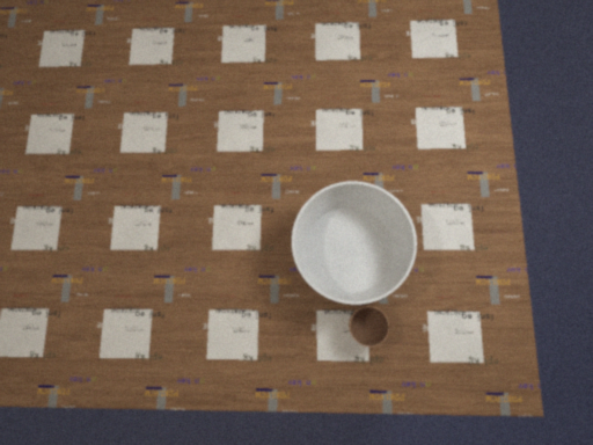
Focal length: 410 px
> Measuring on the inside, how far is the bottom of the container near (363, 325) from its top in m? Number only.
0.044
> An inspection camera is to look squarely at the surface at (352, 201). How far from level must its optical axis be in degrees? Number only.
18
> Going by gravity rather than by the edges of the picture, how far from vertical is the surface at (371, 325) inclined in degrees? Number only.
90
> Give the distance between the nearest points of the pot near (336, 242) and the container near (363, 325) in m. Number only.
0.007
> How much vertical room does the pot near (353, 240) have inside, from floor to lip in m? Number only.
0.083
